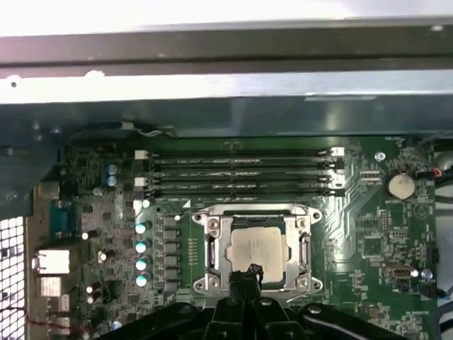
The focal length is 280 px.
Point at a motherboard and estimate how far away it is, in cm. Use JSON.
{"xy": [165, 214], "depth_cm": 22.8}
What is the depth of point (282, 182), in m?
0.225
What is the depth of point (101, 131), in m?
0.192
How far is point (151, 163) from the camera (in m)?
0.219
